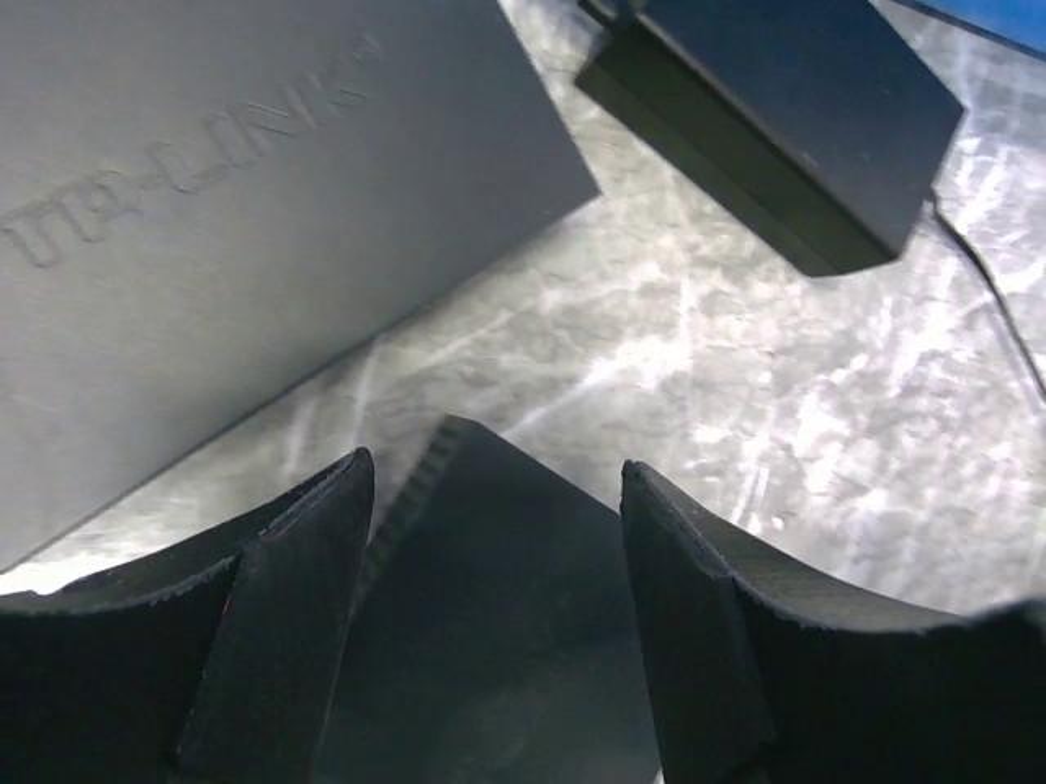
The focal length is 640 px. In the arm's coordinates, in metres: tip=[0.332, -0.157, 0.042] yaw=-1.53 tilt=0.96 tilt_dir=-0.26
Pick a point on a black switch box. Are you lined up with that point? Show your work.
Black switch box: at (793, 106)
Going straight down, the gripper lands at: (488, 470)
Gap right in the picture ≈ 0.078 m
Gap up in the picture ≈ 0.096 m
Picture right, in the arm's axes = (cos(yaw), sin(yaw)) = (cos(-1.53), sin(-1.53)) = (0.041, -0.999)
Picture up, in the arm's axes = (-sin(yaw), cos(yaw)) = (0.999, 0.041)
Move = gap right × picture right + gap up × picture up = 0.078 × (0.041, -0.999) + 0.096 × (0.999, 0.041) = (0.099, -0.074) m
Goal = tip + move = (0.332, -0.157) + (0.099, -0.074) = (0.431, -0.231) m
Distance to move = √(0.099² + (-0.074)²) = 0.124 m
Lined up (within 0.02 m)? 0.124 ≥ 0.02, so no
